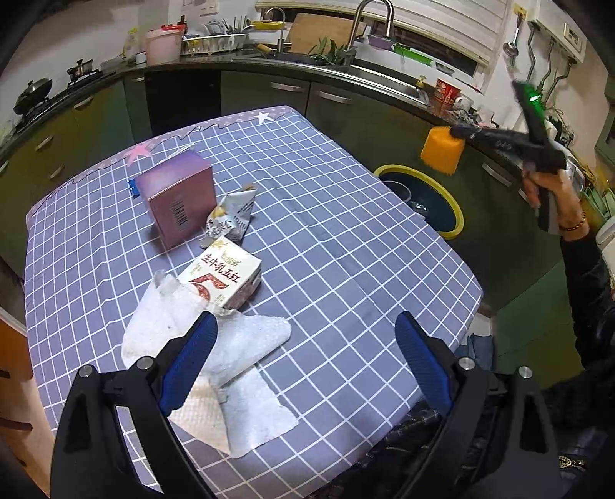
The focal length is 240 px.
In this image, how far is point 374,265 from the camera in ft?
0.901

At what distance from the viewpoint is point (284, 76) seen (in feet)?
2.196

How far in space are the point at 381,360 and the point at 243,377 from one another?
130mm

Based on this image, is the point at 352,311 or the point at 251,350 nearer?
the point at 251,350

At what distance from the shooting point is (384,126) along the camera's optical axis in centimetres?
67.8

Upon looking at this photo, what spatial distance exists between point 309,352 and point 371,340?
64mm

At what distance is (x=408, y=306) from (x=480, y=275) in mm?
993

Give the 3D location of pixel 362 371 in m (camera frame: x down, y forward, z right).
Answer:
(0.113, 0.197, 0.054)

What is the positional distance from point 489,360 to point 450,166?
1188mm

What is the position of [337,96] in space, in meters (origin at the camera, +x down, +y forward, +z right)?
(-0.508, 0.654, 0.105)

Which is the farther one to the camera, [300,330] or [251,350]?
[300,330]

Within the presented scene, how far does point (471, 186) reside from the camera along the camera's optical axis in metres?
0.670

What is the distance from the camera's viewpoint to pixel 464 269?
29.6cm

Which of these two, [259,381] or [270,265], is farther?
[270,265]

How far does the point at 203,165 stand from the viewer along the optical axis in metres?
0.221

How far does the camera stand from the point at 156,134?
1.127m

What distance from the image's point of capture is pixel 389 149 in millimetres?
730

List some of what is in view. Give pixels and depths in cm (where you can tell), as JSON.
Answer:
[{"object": "bench", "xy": [346, 238], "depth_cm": 29.3}, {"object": "tall tap", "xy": [389, 22]}, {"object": "pink container", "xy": [163, 46]}, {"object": "net", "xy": [441, 150]}, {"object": "yellow-rimmed trash bin", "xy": [457, 214], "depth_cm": 46.8}, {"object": "crumpled white paper towel", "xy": [238, 357], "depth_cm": 17.5}]
